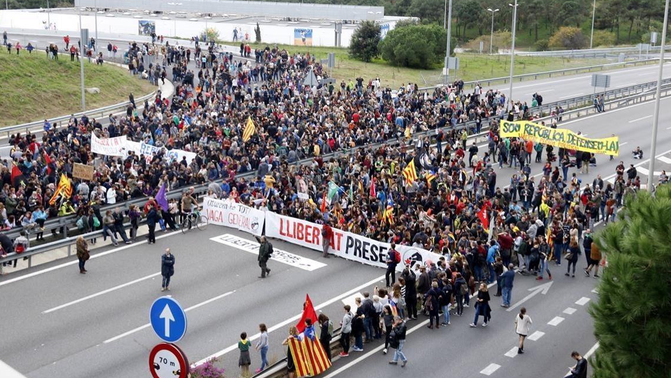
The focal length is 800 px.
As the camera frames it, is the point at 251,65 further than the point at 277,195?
Yes

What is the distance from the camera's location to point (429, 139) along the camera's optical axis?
39.9 m

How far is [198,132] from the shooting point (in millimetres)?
35898

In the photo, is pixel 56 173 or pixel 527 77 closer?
pixel 56 173

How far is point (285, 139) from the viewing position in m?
34.9

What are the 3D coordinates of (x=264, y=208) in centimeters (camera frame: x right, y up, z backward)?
(-243, -67, -2718)

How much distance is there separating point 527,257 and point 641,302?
12186 millimetres

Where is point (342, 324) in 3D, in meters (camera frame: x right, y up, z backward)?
(0.17, -3.16, -18.50)

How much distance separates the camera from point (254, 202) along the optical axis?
91.3ft

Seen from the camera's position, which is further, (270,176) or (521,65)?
(521,65)

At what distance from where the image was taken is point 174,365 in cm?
1018

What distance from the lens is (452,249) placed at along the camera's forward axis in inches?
926

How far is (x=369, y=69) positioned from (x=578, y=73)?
2252 cm

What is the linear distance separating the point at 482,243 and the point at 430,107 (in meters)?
20.8

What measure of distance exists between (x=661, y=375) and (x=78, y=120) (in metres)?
38.5

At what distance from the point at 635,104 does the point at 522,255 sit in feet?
122

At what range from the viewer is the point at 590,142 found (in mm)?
33892

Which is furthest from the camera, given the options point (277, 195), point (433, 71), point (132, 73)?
point (433, 71)

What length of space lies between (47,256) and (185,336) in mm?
8103

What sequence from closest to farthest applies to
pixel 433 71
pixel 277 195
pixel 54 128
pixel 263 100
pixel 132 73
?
pixel 277 195
pixel 54 128
pixel 263 100
pixel 132 73
pixel 433 71

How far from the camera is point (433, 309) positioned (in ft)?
65.4

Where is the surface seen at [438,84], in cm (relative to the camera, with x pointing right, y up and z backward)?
(794, 803, -6139)

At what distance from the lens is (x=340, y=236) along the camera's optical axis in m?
25.3
